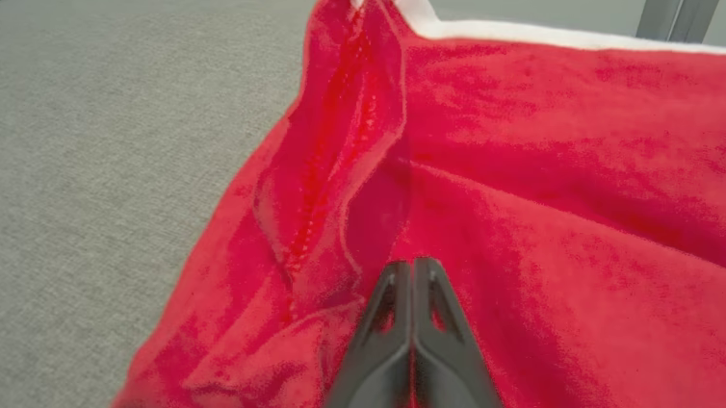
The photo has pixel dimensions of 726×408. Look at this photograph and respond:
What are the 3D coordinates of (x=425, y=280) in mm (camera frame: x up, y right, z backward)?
(-15, 12, -93)

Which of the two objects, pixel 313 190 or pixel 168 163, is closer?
pixel 313 190

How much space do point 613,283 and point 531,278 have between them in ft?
0.05

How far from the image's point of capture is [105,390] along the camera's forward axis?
13.7 centimetres

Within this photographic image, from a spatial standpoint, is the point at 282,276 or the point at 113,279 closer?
the point at 282,276

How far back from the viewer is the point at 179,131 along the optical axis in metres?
0.23

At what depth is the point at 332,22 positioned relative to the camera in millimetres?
141

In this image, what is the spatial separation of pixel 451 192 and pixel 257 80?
0.17 metres

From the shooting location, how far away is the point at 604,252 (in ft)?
0.32

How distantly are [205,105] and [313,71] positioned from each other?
12.2cm

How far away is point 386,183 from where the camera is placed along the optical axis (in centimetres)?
11.7

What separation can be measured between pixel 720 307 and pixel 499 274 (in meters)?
0.04

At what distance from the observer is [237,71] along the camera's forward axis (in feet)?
0.88

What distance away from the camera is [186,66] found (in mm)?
276

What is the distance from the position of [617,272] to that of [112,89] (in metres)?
0.26

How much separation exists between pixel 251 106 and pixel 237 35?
9.2 centimetres

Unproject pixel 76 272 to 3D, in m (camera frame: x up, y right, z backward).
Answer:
(-0.024, -0.100, -0.171)

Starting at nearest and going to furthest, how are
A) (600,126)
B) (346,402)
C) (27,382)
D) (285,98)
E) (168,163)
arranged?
(346,402), (600,126), (27,382), (168,163), (285,98)

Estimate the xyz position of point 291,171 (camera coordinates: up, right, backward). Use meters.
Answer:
(0.008, -0.019, -0.127)

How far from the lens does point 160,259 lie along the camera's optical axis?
0.17 meters

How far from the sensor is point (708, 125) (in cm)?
10.4

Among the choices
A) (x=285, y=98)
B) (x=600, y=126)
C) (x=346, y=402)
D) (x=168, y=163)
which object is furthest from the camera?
(x=285, y=98)

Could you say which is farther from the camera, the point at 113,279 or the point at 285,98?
the point at 285,98
